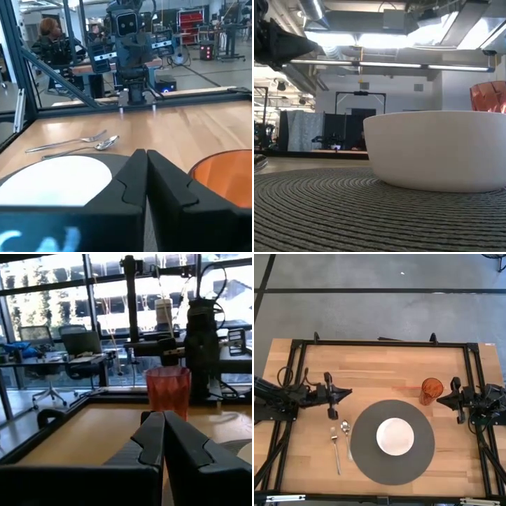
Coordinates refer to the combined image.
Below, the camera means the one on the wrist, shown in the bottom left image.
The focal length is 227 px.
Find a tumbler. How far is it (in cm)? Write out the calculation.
Position in the image: (168, 390)
Edge pixels: (148, 393), (189, 393)
Size in the image = 189 - 148 = 41 px
Physical size ~ 8.4 cm
Depth = focal length * physical size / size in the image = 227 * 8.4 / 41 = 46.5 cm
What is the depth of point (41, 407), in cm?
296.1
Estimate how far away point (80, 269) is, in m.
3.069
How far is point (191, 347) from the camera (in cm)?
56.1
